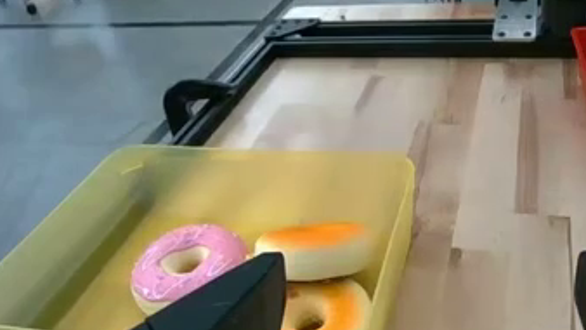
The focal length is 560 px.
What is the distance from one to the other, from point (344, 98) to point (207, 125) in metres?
0.15

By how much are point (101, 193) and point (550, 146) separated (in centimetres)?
38.7

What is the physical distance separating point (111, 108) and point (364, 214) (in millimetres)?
2610

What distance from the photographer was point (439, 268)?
15.66 inches

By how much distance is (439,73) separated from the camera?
2.088 ft

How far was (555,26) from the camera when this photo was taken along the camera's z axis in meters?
0.61

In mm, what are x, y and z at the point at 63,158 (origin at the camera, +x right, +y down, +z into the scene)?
(-953, -24, 2548)

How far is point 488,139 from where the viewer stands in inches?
20.16

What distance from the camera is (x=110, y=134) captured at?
8.701ft

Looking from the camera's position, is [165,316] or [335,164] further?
[335,164]

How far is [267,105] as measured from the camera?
65.6 centimetres

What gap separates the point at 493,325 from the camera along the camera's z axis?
0.35 meters

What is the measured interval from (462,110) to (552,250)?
0.22 meters

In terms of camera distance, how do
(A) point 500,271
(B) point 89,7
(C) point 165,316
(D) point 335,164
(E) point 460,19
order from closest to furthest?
(C) point 165,316, (A) point 500,271, (D) point 335,164, (E) point 460,19, (B) point 89,7

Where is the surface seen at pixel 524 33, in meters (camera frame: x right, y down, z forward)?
(0.272, -0.155, 0.629)

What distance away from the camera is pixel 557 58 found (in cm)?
61.5

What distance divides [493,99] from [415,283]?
0.27m

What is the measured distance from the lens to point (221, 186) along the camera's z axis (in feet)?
1.58

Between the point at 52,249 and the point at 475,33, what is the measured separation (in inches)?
20.58

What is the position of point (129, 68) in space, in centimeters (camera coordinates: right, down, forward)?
(-87.0, -52.2, 323.4)

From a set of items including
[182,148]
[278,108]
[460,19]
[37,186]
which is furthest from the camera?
[37,186]

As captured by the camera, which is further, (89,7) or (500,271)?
(89,7)

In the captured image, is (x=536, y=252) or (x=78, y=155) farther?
(x=78, y=155)
